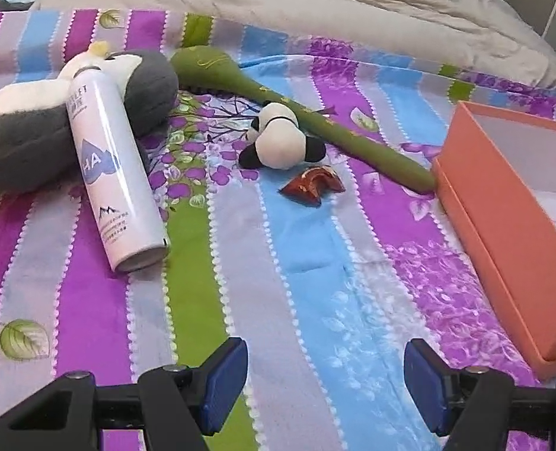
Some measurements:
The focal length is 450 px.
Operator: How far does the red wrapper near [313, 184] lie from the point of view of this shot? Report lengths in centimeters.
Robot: 50.2
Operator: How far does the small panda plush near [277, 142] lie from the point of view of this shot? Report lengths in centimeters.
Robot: 50.9
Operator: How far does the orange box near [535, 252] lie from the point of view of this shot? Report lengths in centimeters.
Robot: 34.7
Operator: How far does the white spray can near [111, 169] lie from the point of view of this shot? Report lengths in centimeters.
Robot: 39.8
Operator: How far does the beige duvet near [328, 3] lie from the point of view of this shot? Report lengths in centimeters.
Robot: 80.5
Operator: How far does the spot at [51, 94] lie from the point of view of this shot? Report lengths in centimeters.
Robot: 43.7
